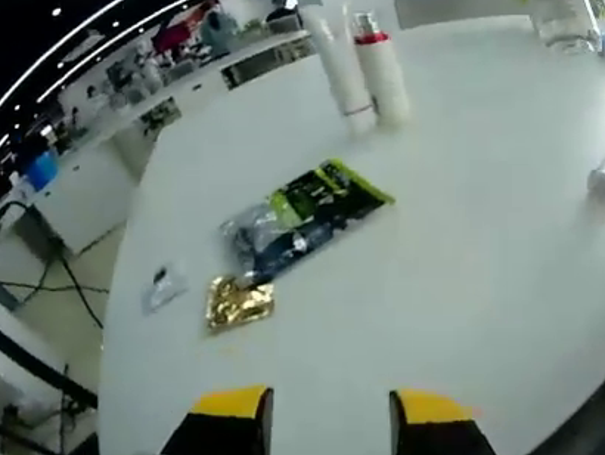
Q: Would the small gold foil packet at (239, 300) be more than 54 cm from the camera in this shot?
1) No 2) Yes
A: 1) No
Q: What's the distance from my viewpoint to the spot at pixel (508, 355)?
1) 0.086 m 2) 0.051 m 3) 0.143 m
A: 3) 0.143 m
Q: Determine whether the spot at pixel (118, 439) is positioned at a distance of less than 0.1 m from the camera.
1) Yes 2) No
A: 2) No
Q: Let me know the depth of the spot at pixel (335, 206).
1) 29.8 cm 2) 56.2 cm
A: 1) 29.8 cm
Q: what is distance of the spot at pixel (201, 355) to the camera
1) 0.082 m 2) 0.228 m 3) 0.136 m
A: 2) 0.228 m
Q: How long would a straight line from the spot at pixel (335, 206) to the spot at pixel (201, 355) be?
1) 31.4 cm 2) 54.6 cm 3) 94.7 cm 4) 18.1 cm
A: 4) 18.1 cm
